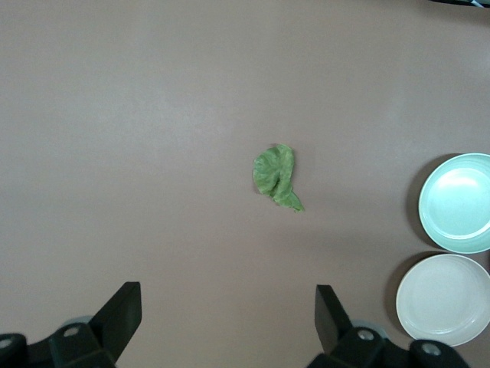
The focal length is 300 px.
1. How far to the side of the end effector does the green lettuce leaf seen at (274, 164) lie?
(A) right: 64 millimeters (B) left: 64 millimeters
(A)
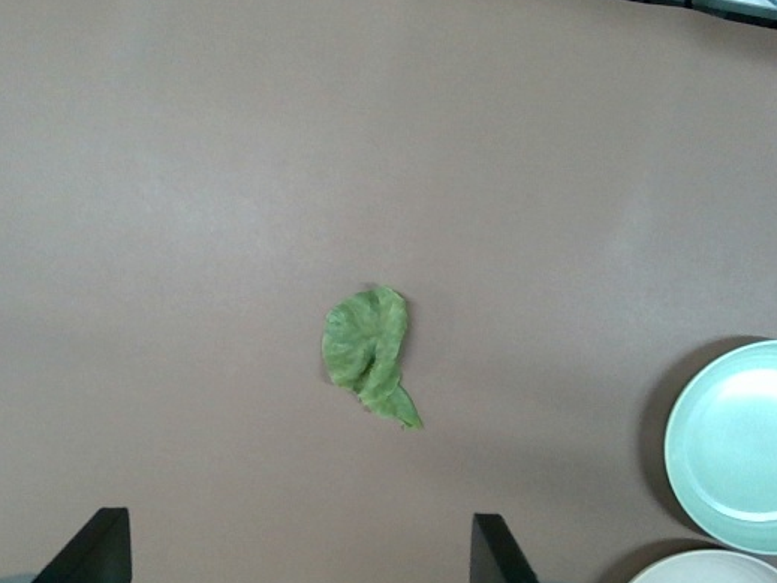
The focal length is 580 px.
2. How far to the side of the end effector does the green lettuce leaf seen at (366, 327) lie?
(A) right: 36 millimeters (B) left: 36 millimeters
(A)
